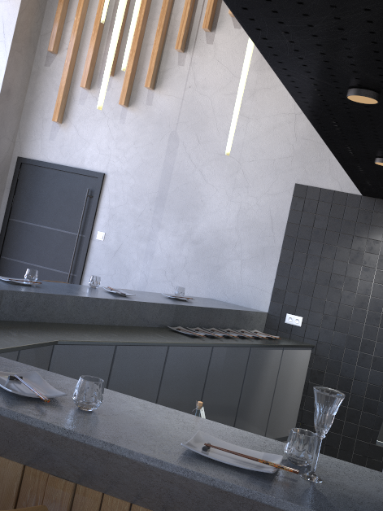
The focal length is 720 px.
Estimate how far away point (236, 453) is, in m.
1.842
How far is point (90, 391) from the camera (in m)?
1.996
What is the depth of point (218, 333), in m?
5.668
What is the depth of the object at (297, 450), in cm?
195.2
